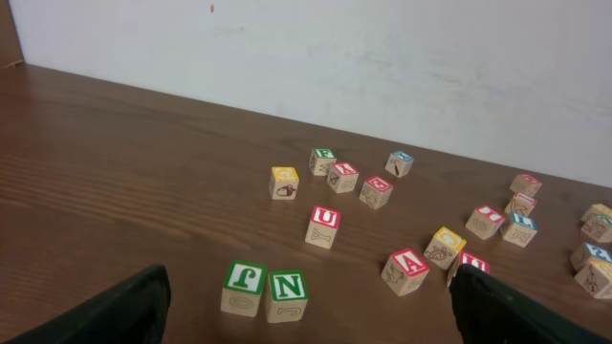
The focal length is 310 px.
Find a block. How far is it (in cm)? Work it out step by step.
Pixel: (243, 286)
Endpoints: (237, 313), (248, 263)
Span in the image = sqrt((248 - 237)^2 + (313 - 263)^2) = 51 px
True span ≈ 4.0 cm
Depth = focal length * true span / span in the image = 310 * 4.0 / 51 = 24.3 cm
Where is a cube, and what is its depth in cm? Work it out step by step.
Pixel: (288, 291)
Endpoints: (287, 270), (287, 321)
Span in the image = 321 - 270 = 51 px
True span ≈ 4.0 cm
Depth = focal length * true span / span in the image = 310 * 4.0 / 51 = 24.3 cm
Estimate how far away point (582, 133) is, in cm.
59.2
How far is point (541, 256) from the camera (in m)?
0.402
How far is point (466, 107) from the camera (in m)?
0.576
